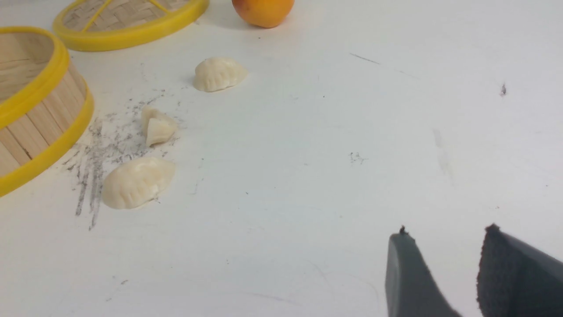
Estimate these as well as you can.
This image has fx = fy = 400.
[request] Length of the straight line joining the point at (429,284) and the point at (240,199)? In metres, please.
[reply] Looks like 0.199 metres.
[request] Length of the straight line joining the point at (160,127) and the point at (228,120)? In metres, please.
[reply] Looks like 0.056 metres.
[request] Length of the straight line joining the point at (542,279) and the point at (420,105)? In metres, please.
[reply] Looks like 0.241 metres.
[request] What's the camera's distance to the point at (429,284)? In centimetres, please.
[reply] 8.6 centimetres.
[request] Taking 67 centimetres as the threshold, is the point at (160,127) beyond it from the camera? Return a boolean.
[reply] false
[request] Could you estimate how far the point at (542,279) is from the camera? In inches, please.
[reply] It's 3.5 inches away.
